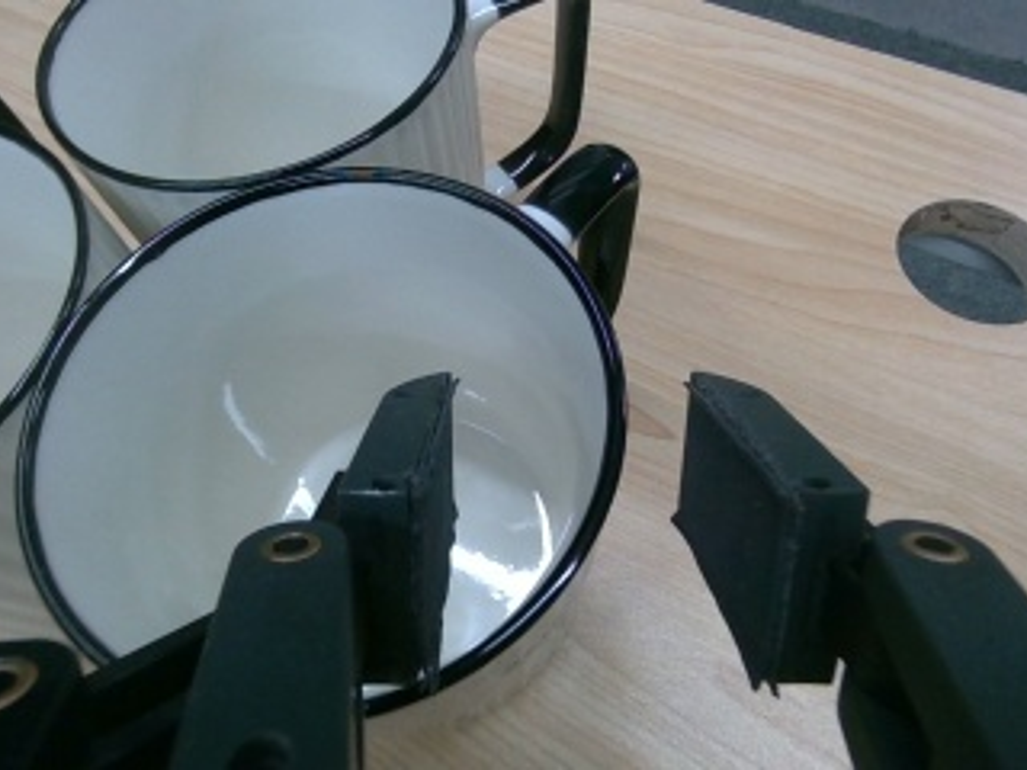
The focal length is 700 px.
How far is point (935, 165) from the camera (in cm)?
24.0
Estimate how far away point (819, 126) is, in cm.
25.1
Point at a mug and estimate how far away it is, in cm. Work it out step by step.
Pixel: (210, 94)
Edge pixels: (46, 120), (576, 120)
Apparent size = 576 - 46 = 530 px
Physical size ~ 13.3 cm
Distance from the camera = focal length * physical size / apparent size = 700 * 13.3 / 530 = 17.6 cm
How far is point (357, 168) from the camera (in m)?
0.120
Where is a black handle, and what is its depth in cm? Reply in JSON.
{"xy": [585, 194], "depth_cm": 13.5}
